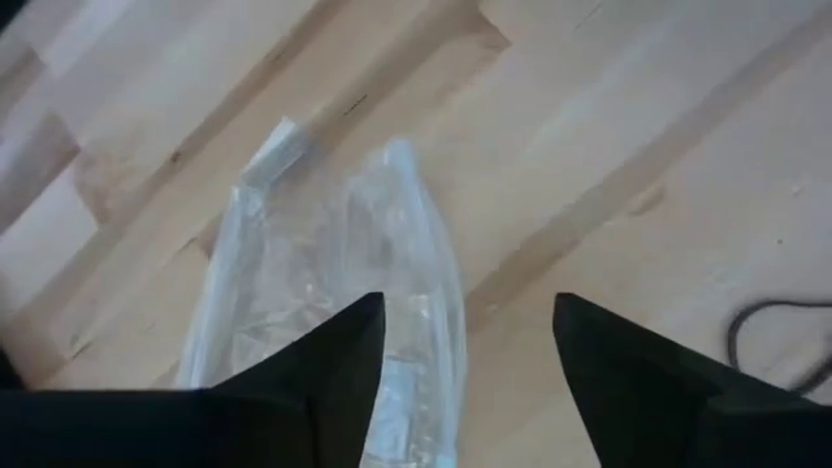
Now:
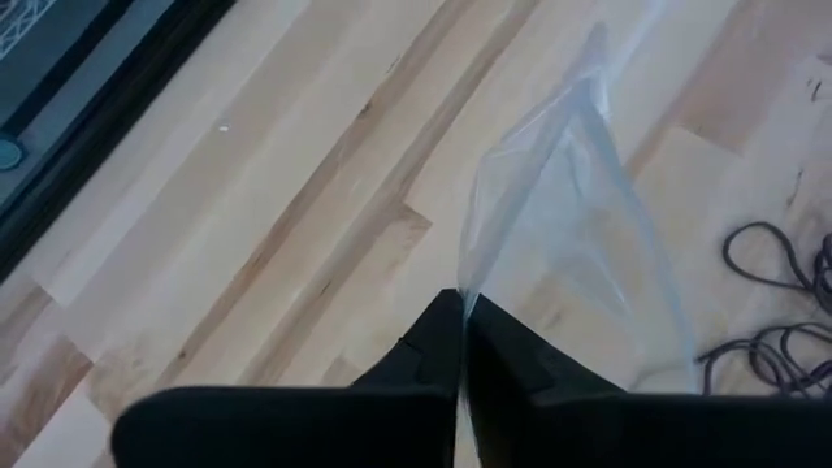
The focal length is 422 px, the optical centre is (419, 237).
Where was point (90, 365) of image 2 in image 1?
[77, 151]
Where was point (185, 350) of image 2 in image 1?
[181, 150]
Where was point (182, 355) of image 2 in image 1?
[176, 157]
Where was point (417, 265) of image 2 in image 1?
[479, 98]
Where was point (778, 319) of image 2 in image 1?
out of view
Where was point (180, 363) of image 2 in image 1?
[172, 166]
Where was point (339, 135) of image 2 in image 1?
out of view
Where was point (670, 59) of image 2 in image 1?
out of view
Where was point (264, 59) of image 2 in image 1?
out of view
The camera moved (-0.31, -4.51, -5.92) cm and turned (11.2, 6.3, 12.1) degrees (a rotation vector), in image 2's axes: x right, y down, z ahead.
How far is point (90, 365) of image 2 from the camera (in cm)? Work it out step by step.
Match in image 1: (77, 151)
Lens distortion: small
Corrected for the turn = (77, 151) rotated by (-11.2, -6.3, -12.1) degrees = (-9, 315)
Shift in x = -9 - 90 = -99 px
Pixels from centre = -9 - 419 = -428 px
Depth = (focal length * move right - pixels from centre * move ahead) / shift = (422 * (-0.31) - (-428) * (-5.92)) / (-99) = (-130.82 - 2533.76) / (-99) = -2664.58 / (-99) = 26.9 cm
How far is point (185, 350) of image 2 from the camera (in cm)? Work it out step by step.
Match in image 1: (181, 150)
Lens distortion: small
Corrected for the turn = (181, 150) rotated by (-11.2, -6.3, -12.1) degrees = (113, 290)
Shift in x = 113 - 185 = -72 px
Pixels from centre = 113 - 419 = -306 px
Depth = (focal length * move right - pixels from centre * move ahead) / shift = (422 * (-0.31) - (-306) * (-5.92)) / (-72) = (-130.82 - 1811.52) / (-72) = -1942.34 / (-72) = 27.0 cm
